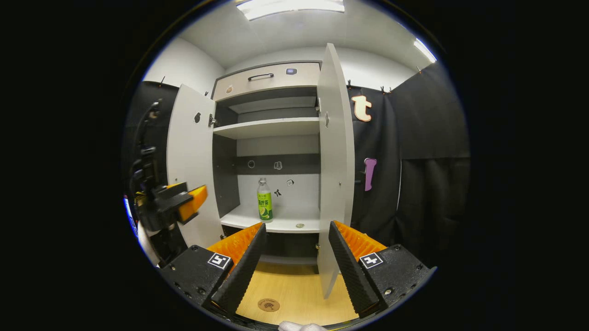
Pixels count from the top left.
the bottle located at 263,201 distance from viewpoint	571 millimetres
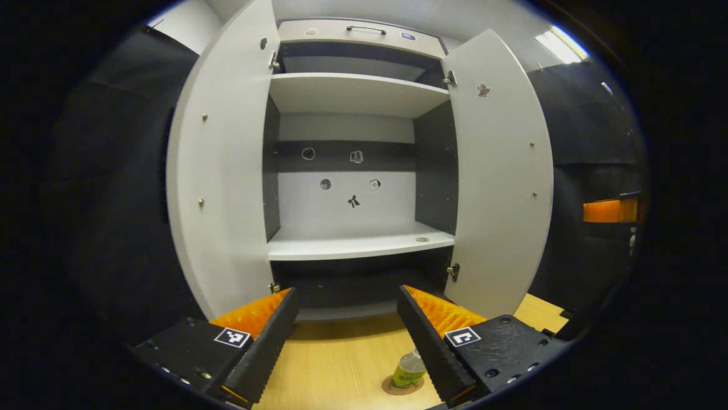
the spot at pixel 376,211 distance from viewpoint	689 millimetres
